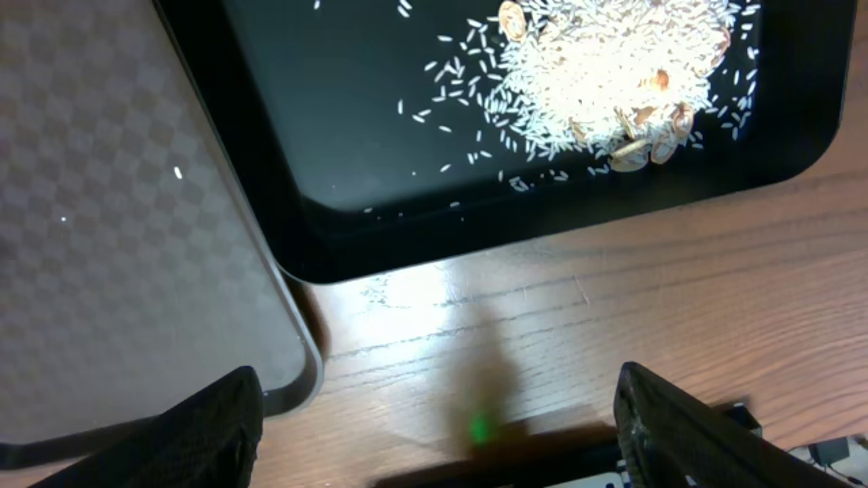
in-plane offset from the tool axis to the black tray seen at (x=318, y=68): 5.8cm to the left / 5.9cm up.
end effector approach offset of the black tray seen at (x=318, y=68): 16.6cm.
